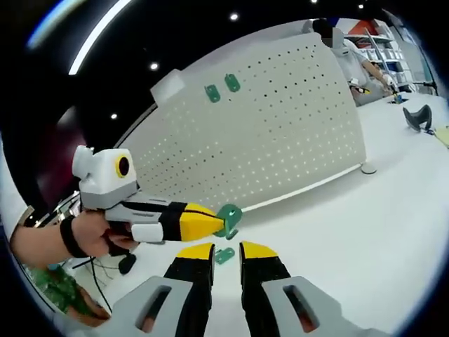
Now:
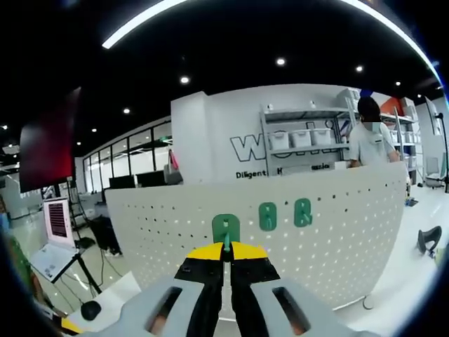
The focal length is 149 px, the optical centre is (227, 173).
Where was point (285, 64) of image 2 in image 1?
[239, 17]
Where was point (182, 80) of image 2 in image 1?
[152, 67]
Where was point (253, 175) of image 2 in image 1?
hidden
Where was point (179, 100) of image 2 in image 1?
[157, 85]
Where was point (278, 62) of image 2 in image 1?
[232, 17]
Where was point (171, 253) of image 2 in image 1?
[170, 155]
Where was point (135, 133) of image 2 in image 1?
[129, 133]
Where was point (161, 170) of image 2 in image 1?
hidden
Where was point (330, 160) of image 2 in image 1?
hidden
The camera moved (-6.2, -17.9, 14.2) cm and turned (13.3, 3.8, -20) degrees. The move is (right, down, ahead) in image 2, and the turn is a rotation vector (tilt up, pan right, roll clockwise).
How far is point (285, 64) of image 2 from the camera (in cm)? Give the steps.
Match in image 1: (239, 17)
Lens distortion: too large to triangulate
Depth ≈ 208.5 cm
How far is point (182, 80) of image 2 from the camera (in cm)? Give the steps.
Match in image 1: (152, 67)
Lens distortion: too large to triangulate
Depth ≈ 199.8 cm
